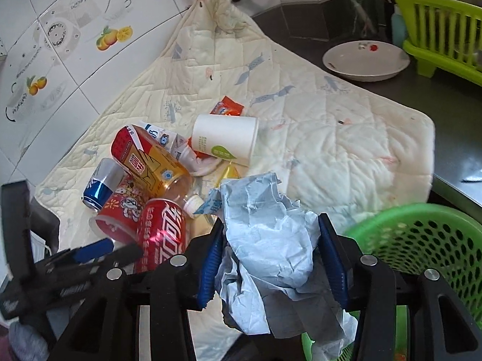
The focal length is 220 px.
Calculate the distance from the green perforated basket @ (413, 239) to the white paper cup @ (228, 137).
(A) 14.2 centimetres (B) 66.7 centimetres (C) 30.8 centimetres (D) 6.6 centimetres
C
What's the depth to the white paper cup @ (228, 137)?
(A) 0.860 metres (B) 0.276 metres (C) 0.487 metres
B
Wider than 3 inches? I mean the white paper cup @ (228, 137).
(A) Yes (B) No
B
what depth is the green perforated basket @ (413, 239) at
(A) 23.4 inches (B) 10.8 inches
B
